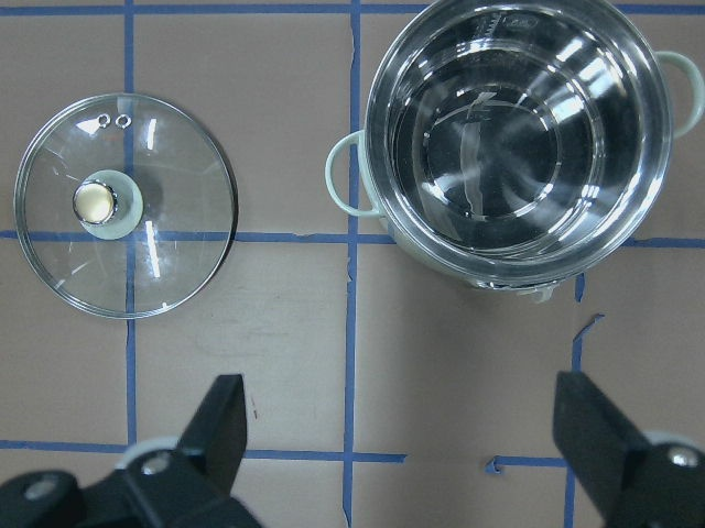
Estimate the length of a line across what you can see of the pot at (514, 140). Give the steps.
Actual size: about 23.8 cm
Edge pixels: (385, 58), (649, 208)
Apparent size = sqrt((649 - 385)^2 + (208 - 58)^2) = 304 px
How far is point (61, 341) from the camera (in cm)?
56.5
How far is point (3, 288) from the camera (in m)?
0.563
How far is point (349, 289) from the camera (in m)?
0.551
